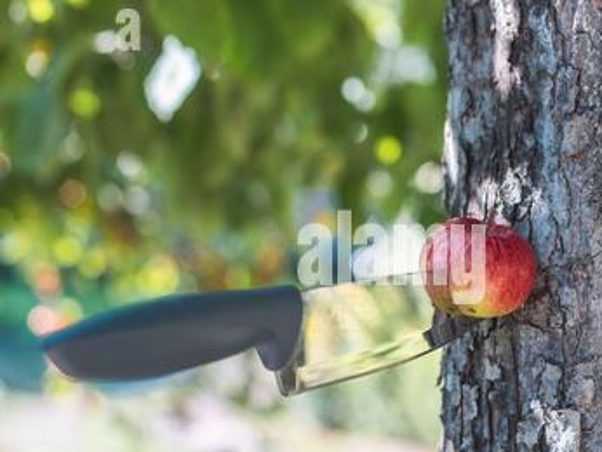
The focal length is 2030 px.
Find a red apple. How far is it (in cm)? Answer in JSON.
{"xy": [477, 268], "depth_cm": 106.8}
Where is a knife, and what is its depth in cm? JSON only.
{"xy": [261, 327], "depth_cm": 105.1}
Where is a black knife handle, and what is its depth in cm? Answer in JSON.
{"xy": [178, 334], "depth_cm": 102.4}
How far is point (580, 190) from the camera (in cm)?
109.9
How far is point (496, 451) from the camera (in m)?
1.133
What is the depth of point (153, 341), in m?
1.017
